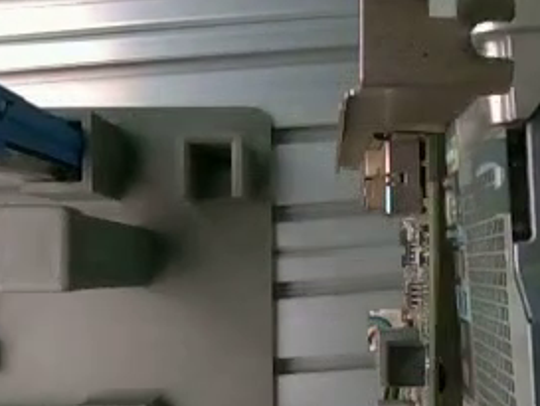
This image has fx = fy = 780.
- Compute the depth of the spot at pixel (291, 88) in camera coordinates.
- 16.4 in
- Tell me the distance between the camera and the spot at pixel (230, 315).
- 15.9 in
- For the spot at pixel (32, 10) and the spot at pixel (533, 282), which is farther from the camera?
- the spot at pixel (32, 10)
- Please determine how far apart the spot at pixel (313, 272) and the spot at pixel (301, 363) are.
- 1.9 in
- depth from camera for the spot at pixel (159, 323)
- 16.0 in
